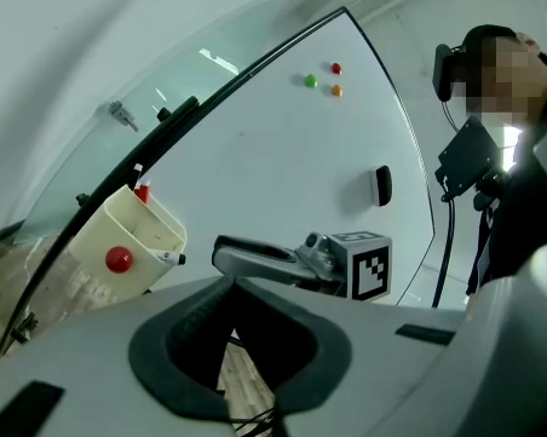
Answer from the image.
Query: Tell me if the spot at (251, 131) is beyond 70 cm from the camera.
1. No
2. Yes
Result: 1.
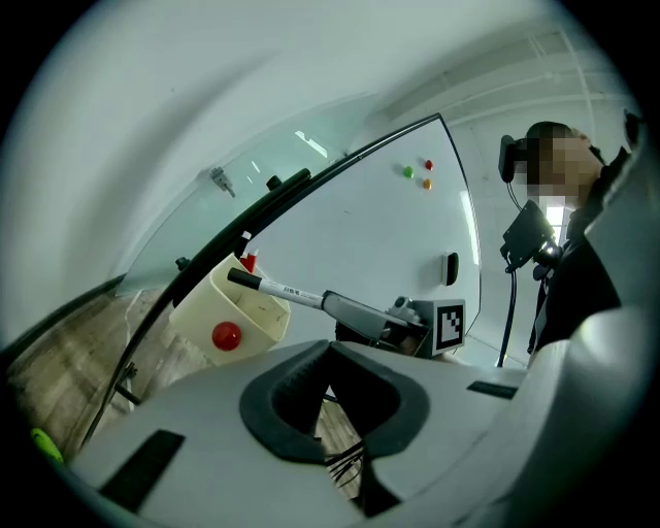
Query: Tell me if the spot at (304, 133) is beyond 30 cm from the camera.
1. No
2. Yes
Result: 2.
